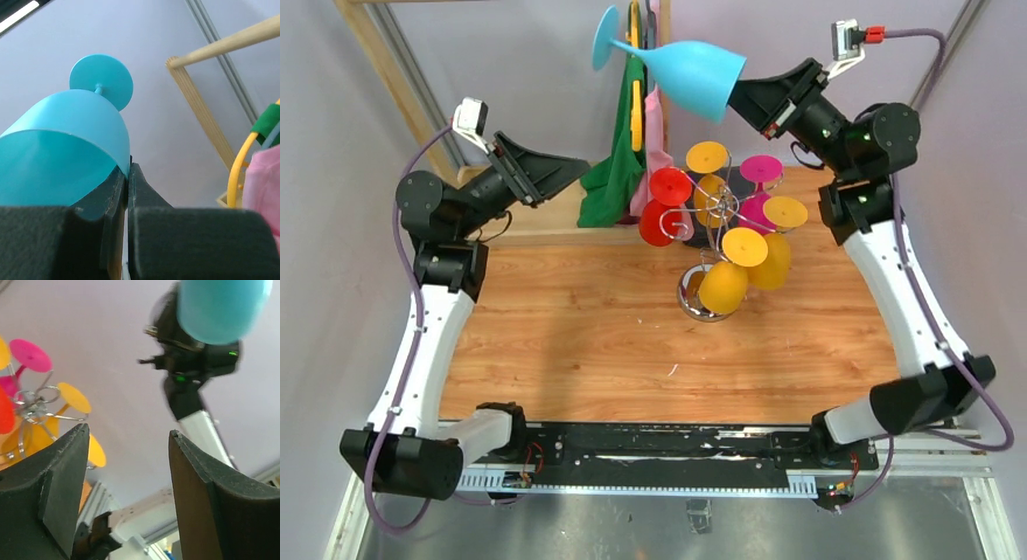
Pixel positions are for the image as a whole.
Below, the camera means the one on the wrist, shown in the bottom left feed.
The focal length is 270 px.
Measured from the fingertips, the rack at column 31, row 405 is 26.6 cm away.
